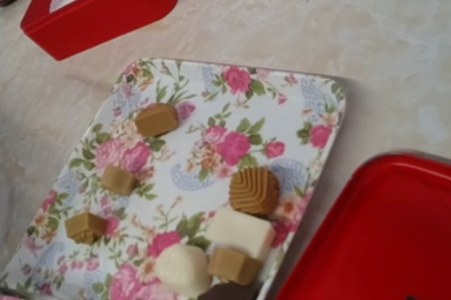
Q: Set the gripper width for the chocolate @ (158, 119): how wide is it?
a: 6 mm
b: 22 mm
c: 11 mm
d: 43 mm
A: b
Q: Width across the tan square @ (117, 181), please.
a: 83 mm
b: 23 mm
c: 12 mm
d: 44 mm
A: b
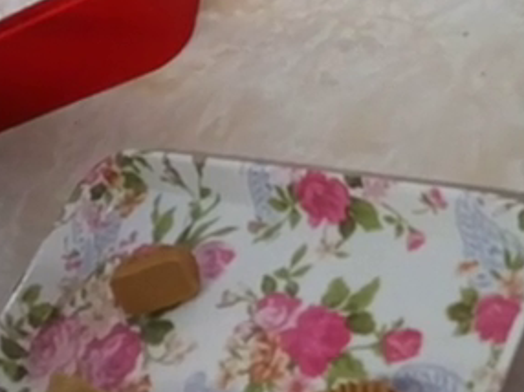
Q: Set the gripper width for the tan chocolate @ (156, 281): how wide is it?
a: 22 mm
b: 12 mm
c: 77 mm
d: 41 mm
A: a
